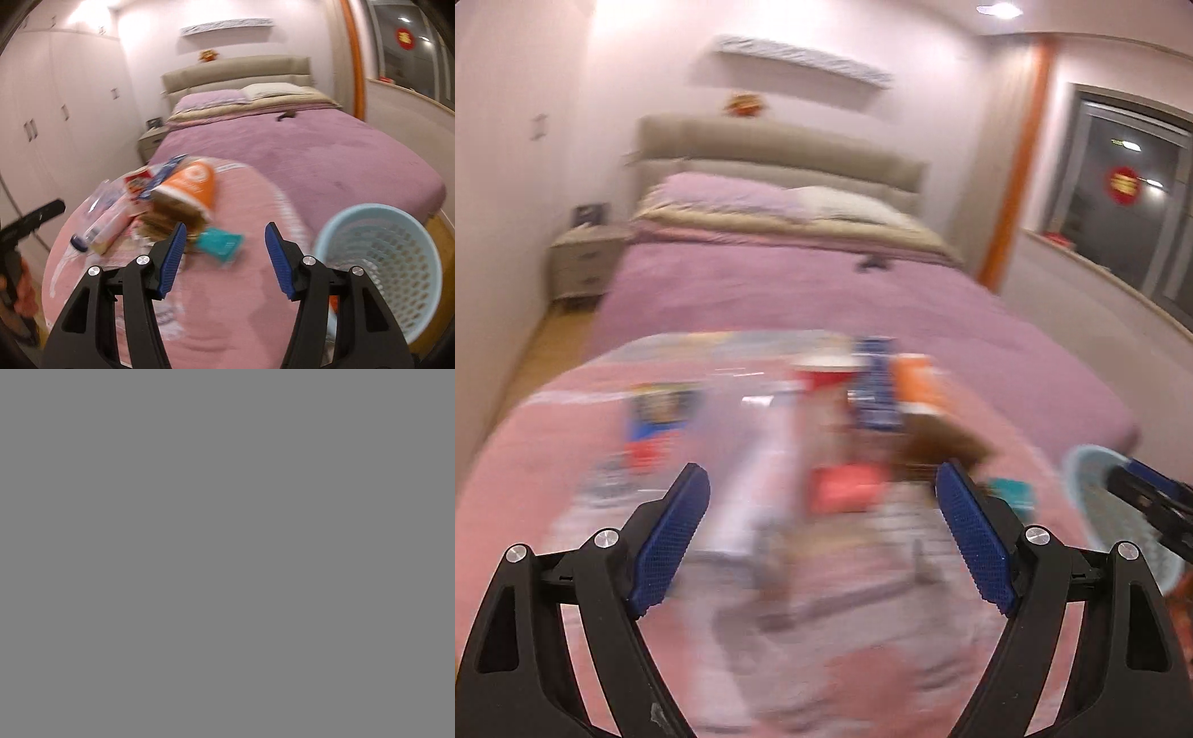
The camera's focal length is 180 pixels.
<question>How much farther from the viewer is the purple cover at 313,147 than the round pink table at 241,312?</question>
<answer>65.5 cm</answer>
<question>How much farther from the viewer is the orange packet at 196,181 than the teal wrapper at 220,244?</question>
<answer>6.9 cm</answer>
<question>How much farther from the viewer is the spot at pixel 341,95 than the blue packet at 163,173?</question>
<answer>147.2 cm</answer>
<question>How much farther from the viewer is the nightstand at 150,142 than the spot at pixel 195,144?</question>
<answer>86.6 cm</answer>
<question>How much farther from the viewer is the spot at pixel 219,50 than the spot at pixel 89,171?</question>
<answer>62.0 cm</answer>
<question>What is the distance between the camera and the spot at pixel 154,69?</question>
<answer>175.8 cm</answer>
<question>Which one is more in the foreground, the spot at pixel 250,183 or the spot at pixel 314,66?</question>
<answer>the spot at pixel 250,183</answer>
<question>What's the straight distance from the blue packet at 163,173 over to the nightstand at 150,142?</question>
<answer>191.5 cm</answer>
